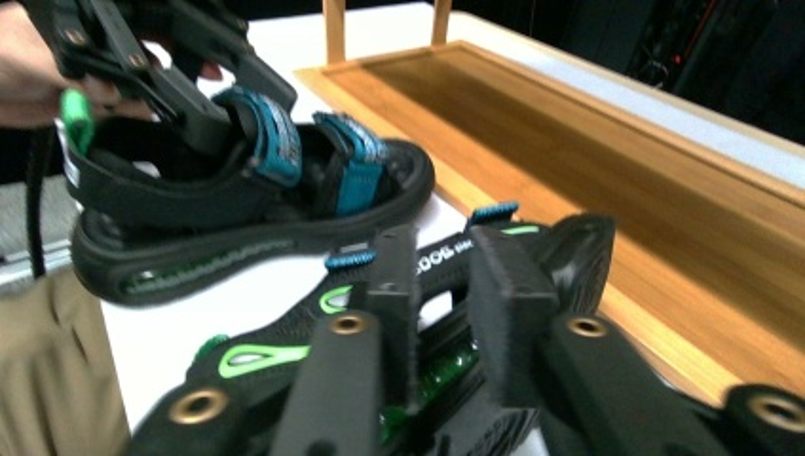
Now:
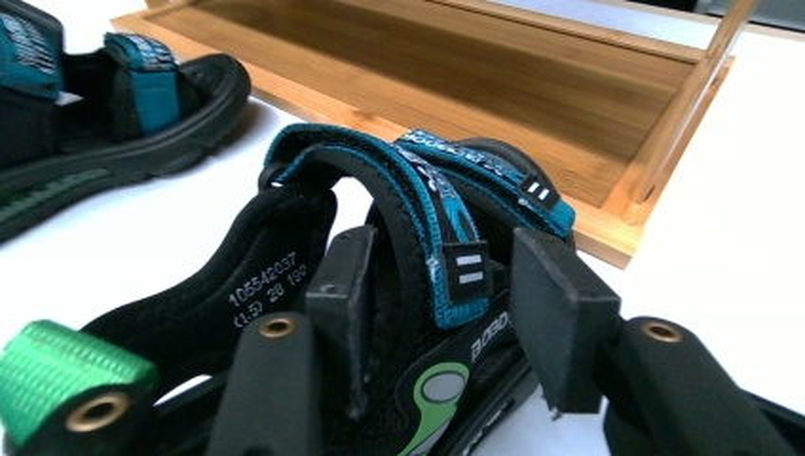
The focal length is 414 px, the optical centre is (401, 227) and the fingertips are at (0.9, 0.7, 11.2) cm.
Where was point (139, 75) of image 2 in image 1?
[355, 165]
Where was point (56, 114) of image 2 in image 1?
[276, 191]
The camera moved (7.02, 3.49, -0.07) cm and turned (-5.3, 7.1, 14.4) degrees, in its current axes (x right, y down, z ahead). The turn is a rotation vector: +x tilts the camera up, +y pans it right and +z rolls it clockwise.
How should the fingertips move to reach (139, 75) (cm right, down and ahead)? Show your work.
In image 1: (355, 165)
Lens distortion: small
Corrected for the turn = (355, 165) rotated by (5.3, -7.1, -14.4) degrees = (282, 144)
Disparity in x = 282 - 139 = 143 px
Pixels from centre = 282 - 401 = -119 px
Depth = (focal length * move right - pixels from centre * move ahead) / disparity = (414 * 7.02 - (-119) * (-0.07)) / 143 = (2906.28 - 8.33) / 143 = 2897.95 / 143 = 20.3 cm
Right of the camera ≈ -13.0 cm
Down from the camera ≈ -7.6 cm
Offset = (right, down, depth) - fingertips = (-13.0, -7.6, 20.3) - (0.9, 0.7, 11.2) = (-13.9, -8.3, 9.1) cm
Between the fingers? no
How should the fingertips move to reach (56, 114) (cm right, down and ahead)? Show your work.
In image 1: (276, 191)
Lens distortion: small
Corrected for the turn = (276, 191) rotated by (5.3, -7.1, -14.4) degrees = (206, 191)
Disparity in x = 206 - 56 = 150 px
Pixels from centre = 206 - 401 = -195 px
Depth = (focal length * move right - pixels from centre * move ahead) / disparity = (414 * 7.02 - (-195) * (-0.07)) / 150 = (2906.28 - 13.65) / 150 = 2892.63 / 150 = 19.3 cm
Right of the camera ≈ -16.3 cm
Down from the camera ≈ -5.3 cm
Offset = (right, down, depth) - fingertips = (-16.3, -5.3, 19.3) - (0.9, 0.7, 11.2) = (-17.2, -6.0, 8.1) cm
Between the fingers? no
